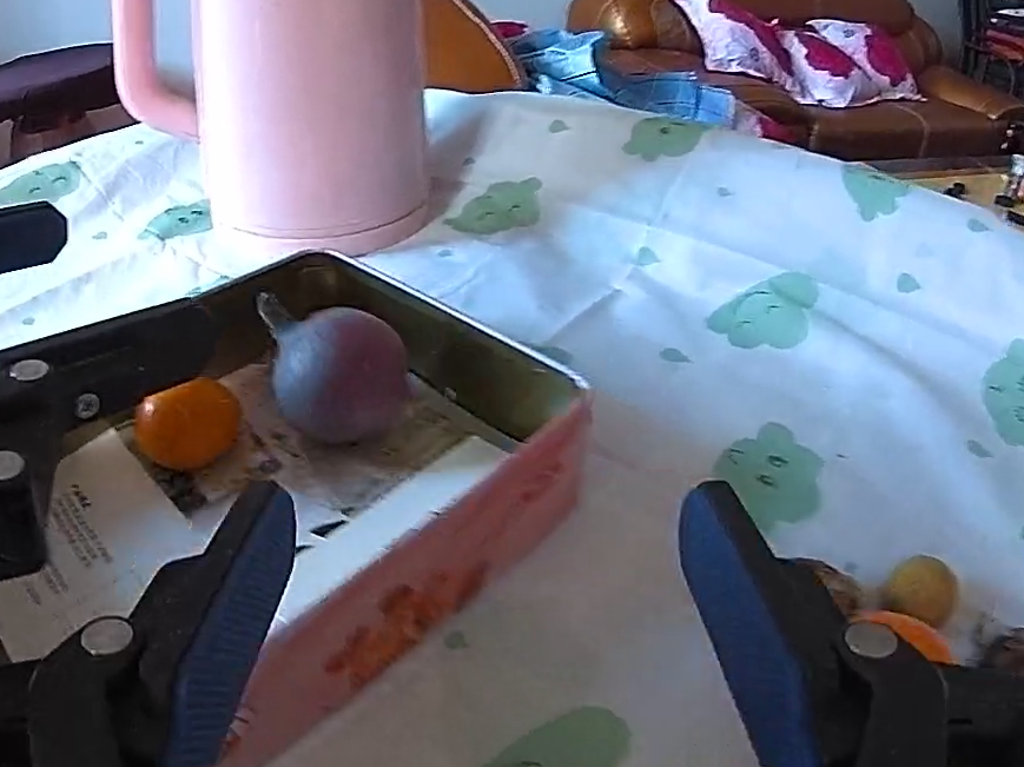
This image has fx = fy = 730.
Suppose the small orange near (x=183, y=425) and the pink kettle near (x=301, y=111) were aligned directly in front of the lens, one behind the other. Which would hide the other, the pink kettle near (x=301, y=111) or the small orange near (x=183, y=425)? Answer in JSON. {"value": "the small orange"}
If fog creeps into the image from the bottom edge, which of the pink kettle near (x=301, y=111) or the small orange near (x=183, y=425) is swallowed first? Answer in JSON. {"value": "the small orange"}
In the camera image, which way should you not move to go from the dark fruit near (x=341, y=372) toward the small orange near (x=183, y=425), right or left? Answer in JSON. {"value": "right"}
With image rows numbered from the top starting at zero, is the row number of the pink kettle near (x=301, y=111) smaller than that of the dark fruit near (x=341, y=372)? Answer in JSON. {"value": "yes"}
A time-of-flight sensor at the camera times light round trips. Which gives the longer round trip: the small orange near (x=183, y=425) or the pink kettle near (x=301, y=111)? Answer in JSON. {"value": "the pink kettle"}
